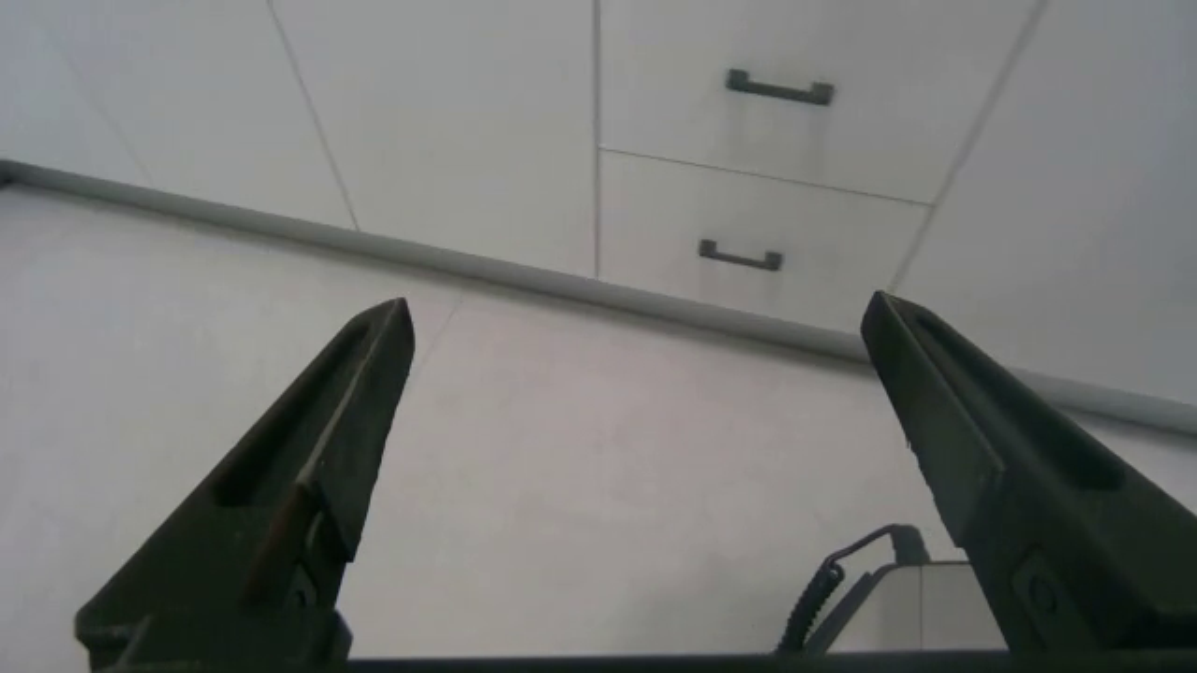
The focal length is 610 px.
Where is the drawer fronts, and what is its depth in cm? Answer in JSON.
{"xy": [767, 169], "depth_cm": 61.5}
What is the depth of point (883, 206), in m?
0.609
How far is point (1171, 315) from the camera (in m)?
0.614
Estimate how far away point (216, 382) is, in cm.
82.8
